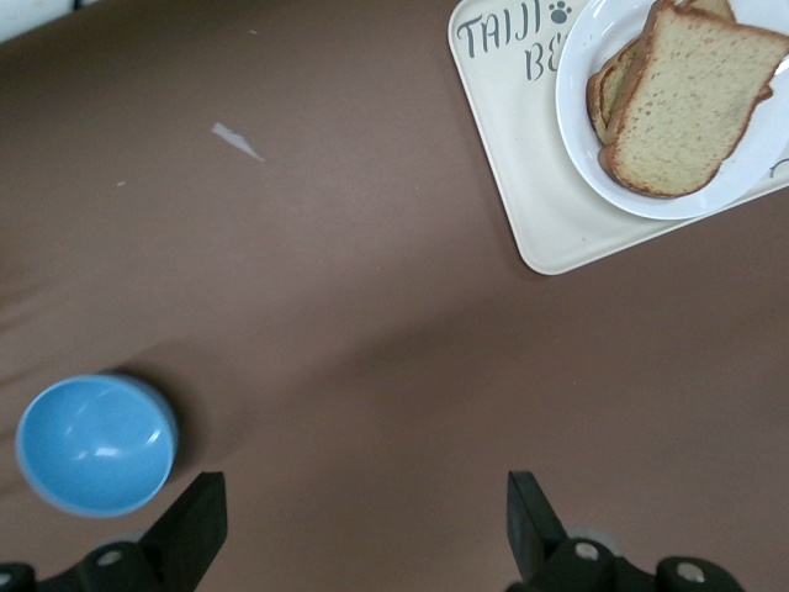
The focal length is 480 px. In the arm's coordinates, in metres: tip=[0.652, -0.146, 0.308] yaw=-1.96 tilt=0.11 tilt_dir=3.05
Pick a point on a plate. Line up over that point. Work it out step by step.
Plate: pixel (581, 116)
Where the gripper would land: (377, 303)
Gap right in the image: about 0.200 m
Gap up in the image: about 0.174 m
Image right, in the arm's axes = (cos(yaw), sin(yaw)) = (cos(-1.96), sin(-1.96)) = (-0.379, -0.925)
Image up, in the arm's axes = (-sin(yaw), cos(yaw)) = (0.925, -0.379)
Move = gap right * image right + gap up * image up = 0.200 * (-0.379, -0.925) + 0.174 * (0.925, -0.379) = (0.085, -0.251) m
Target = tip + move = (0.652, -0.146) + (0.085, -0.251) = (0.737, -0.397) m
Length of the move = sqrt(0.085^2 + (-0.251)^2) = 0.265 m
Lined up already (within 0.02 m)? 0.265 >= 0.02, so no
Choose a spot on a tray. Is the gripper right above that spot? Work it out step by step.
Tray: pixel (524, 199)
Where the gripper would land: (377, 303)
Gap right in the image: about 0.146 m
Gap up in the image: about 0.098 m
Image right, in the arm's axes = (cos(yaw), sin(yaw)) = (cos(-1.96), sin(-1.96)) = (-0.379, -0.925)
Image up, in the arm's axes = (-sin(yaw), cos(yaw)) = (0.925, -0.379)
Move = gap right * image right + gap up * image up = 0.146 * (-0.379, -0.925) + 0.098 * (0.925, -0.379) = (0.035, -0.172) m
Target = tip + move = (0.652, -0.146) + (0.035, -0.172) = (0.687, -0.318) m
Length of the move = sqrt(0.035^2 + (-0.172)^2) = 0.176 m
Lined up (within 0.02 m)? 0.176 >= 0.02, so no
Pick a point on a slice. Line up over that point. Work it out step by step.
Slice: pixel (690, 106)
Where the gripper would land: (377, 303)
Gap right in the image: about 0.268 m
Gap up in the image: about 0.171 m
Image right, in the arm's axes = (cos(yaw), sin(yaw)) = (cos(-1.96), sin(-1.96)) = (-0.379, -0.925)
Image up, in the arm's axes = (-sin(yaw), cos(yaw)) = (0.925, -0.379)
Move = gap right * image right + gap up * image up = 0.268 * (-0.379, -0.925) + 0.171 * (0.925, -0.379) = (0.057, -0.313) m
Target = tip + move = (0.652, -0.146) + (0.057, -0.313) = (0.709, -0.459) m
Length of the move = sqrt(0.057^2 + (-0.313)^2) = 0.318 m
Lined up already (within 0.02 m)? 0.318 >= 0.02, so no
